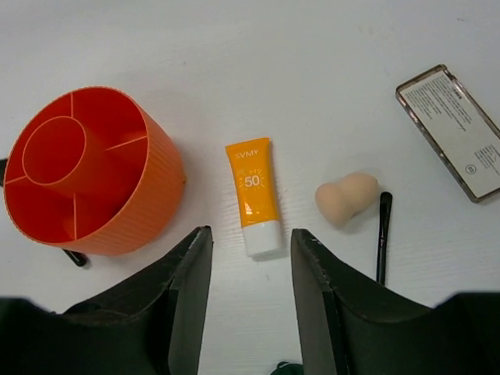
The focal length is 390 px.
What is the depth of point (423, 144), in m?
0.358
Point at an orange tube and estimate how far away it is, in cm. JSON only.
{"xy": [249, 158], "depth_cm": 38.2}
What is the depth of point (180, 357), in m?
0.092
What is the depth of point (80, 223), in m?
0.322
